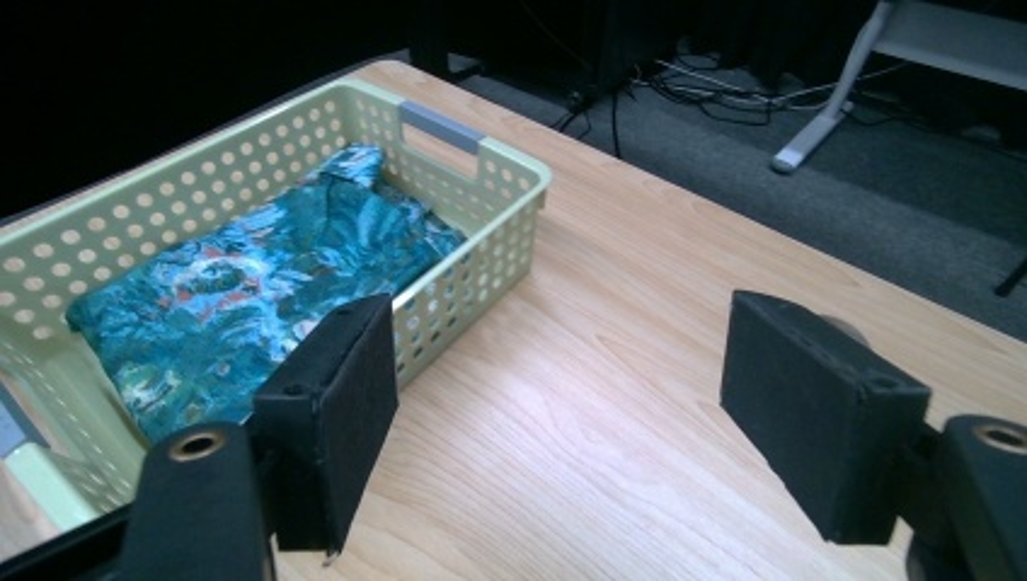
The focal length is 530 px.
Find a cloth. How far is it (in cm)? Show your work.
Position in the image: (194, 323)
Opposite edges: (114, 385), (427, 209)
Apparent span = sqrt((427 - 114)^2 + (385 - 209)^2) = 359 px
Physical span: about 22.9 cm
Depth = focal length * physical span / apparent span = 530 * 22.9 / 359 = 33.8 cm
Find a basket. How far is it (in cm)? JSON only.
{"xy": [161, 204], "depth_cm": 34.5}
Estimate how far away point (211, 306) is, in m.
0.344
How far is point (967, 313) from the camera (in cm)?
123.4
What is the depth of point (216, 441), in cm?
6.2
